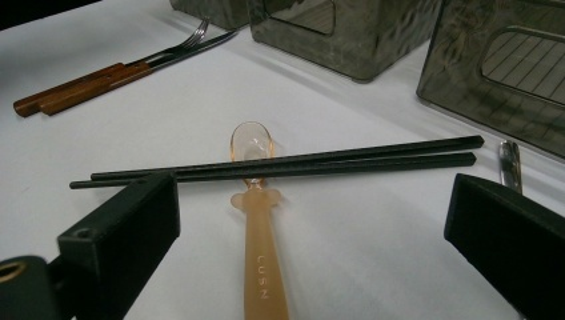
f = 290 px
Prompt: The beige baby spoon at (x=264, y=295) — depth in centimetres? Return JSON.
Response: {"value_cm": 11.6}

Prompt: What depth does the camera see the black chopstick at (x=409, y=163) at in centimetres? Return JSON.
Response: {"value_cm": 16.8}

